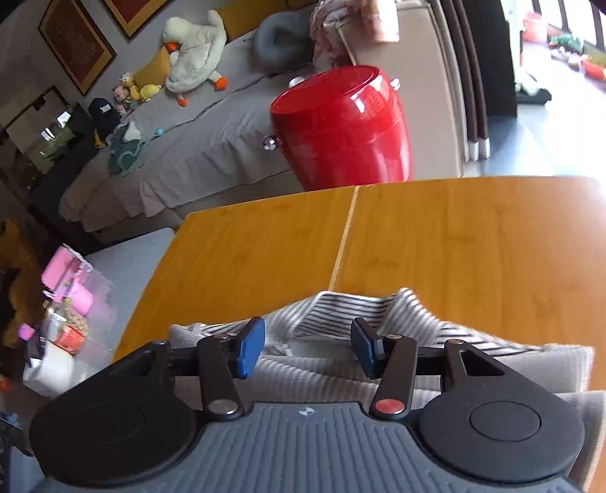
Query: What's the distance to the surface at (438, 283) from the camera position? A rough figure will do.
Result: Its depth is about 19 cm.
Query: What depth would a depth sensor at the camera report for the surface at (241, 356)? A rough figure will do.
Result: Estimated at 10 cm.
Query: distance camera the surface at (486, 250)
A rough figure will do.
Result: About 18 cm from the camera.
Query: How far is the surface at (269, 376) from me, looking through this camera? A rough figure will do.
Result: Around 15 cm.
